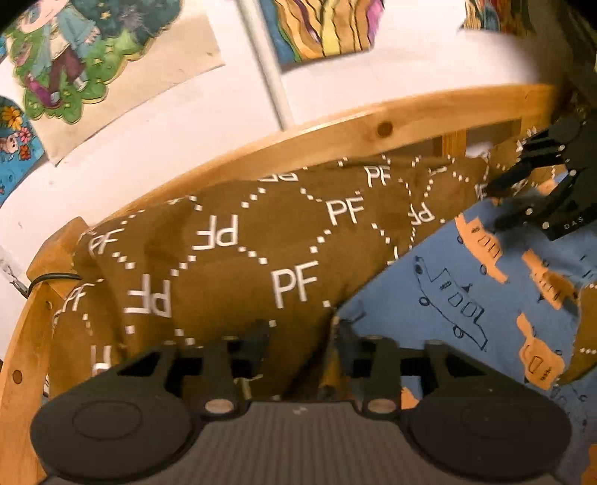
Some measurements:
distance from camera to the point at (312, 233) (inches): 8.7
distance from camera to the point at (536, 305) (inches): 7.9
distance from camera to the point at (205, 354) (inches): 3.3
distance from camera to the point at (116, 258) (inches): 6.7
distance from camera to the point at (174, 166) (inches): 13.4
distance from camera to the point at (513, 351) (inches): 7.2
